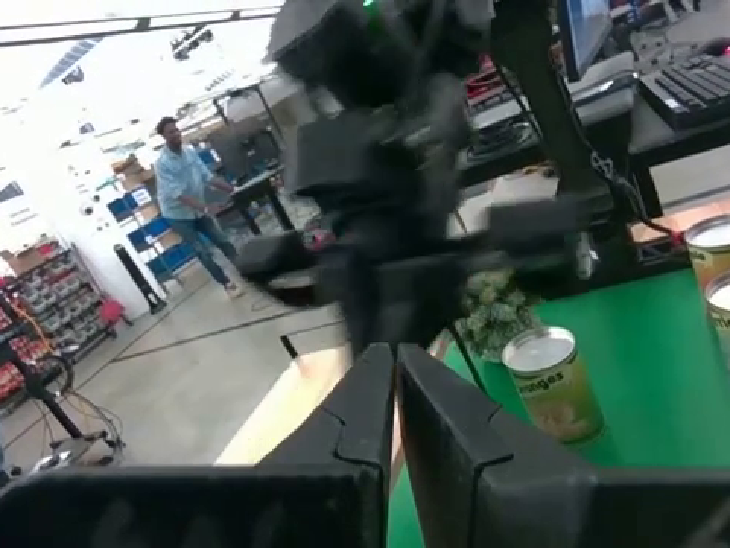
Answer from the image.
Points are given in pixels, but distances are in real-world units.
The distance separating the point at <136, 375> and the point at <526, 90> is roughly 447.4cm.
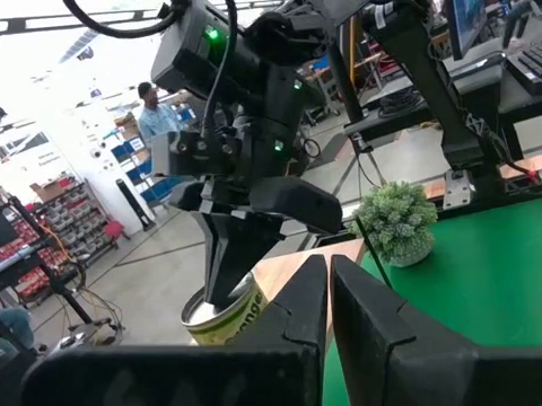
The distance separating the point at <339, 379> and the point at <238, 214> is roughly 31.4cm.
